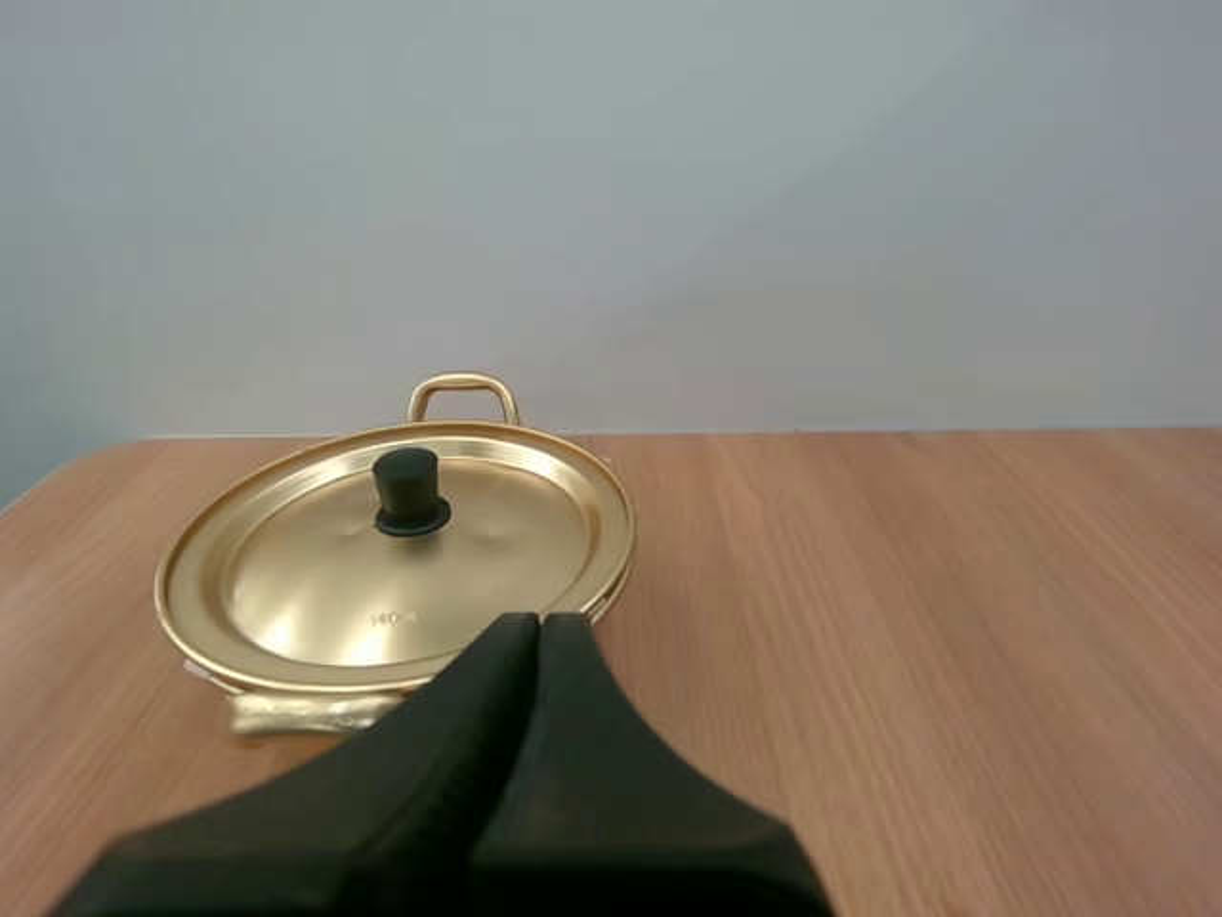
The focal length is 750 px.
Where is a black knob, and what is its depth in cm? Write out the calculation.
Pixel: (411, 493)
Edge pixels: (409, 447), (413, 535)
Span in pixels = √((413 − 409)² + (535 − 447)²) = 88 px
Real span ≈ 3.2 cm
Depth = focal length × real span / span in pixels = 750 × 3.2 / 88 = 27.3 cm
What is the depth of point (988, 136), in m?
0.415
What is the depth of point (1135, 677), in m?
0.308
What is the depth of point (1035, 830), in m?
0.249
